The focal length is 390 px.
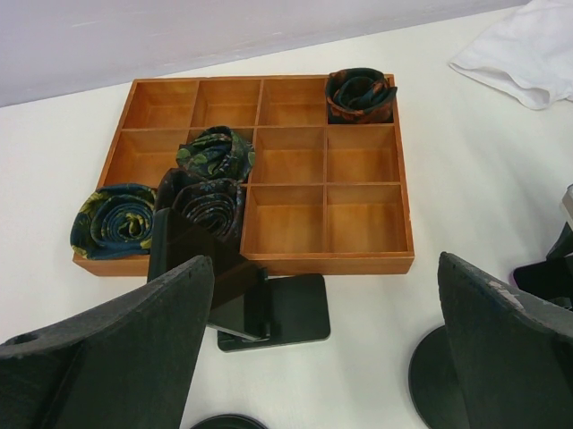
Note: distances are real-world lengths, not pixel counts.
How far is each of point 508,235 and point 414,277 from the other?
123 millimetres

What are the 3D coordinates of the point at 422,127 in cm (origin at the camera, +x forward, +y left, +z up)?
(50.5, -18.3, 11.8)

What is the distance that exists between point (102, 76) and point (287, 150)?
1.049 ft

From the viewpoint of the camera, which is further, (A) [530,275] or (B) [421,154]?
(B) [421,154]

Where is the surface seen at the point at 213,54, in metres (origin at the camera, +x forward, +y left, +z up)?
(0.607, 0.110, 0.246)

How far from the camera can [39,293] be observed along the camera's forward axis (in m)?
0.45

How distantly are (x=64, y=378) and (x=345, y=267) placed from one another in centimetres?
34.8

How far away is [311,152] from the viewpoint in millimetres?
498

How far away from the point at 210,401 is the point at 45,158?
0.39 metres

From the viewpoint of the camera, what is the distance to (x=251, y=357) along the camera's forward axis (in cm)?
39.1

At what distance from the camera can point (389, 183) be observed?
0.41m

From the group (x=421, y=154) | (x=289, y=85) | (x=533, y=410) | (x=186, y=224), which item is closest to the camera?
(x=533, y=410)

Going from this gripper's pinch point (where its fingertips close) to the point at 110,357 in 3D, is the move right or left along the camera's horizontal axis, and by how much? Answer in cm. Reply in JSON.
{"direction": "left", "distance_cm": 5.1}

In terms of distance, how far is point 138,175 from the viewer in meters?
0.51

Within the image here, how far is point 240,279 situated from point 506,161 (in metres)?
0.36

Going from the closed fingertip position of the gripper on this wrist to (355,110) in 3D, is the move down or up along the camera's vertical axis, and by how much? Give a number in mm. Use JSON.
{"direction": "up", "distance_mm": 139}

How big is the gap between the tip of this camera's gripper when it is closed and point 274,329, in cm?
26.6

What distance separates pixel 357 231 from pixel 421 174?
4.55 inches

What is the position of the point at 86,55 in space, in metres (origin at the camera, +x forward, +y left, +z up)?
(0.579, 0.281, 0.225)

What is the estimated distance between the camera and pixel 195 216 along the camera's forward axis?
436 millimetres

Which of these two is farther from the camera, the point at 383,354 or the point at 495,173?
the point at 495,173

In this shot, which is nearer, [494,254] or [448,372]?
[448,372]

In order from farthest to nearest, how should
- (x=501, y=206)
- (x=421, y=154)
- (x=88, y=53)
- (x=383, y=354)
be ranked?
(x=88, y=53)
(x=421, y=154)
(x=501, y=206)
(x=383, y=354)

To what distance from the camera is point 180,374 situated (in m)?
0.12

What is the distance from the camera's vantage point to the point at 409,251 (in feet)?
1.23

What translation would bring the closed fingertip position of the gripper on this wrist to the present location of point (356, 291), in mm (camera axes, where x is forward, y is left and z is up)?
(261, -61, -64)

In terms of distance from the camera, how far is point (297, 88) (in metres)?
0.52
